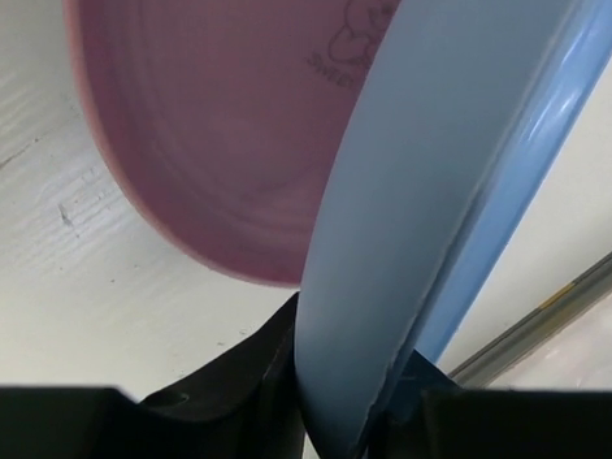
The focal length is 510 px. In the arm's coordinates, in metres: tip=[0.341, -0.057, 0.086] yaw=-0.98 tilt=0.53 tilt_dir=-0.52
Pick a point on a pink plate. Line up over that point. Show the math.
Pink plate: pixel (225, 46)
Spot straight below the gripper: (272, 217)
Error right in the picture: about -0.007 m
Error up in the picture: about 0.060 m
Picture right, in the arm's axes = (cos(yaw), sin(yaw)) = (cos(-0.98), sin(-0.98)) = (0.557, -0.830)
Picture up, in the arm's axes = (-sin(yaw), cos(yaw)) = (0.830, 0.557)
Move = error right * picture right + error up * picture up = -0.007 * (0.557, -0.830) + 0.060 * (0.830, 0.557) = (0.046, 0.039) m
Goal = tip + move = (0.341, -0.057) + (0.046, 0.039) = (0.387, -0.018) m
Length of the move = sqrt(0.046^2 + 0.039^2) = 0.060 m
Lined up to begin with (within 0.02 m)? 0.060 >= 0.02, so no
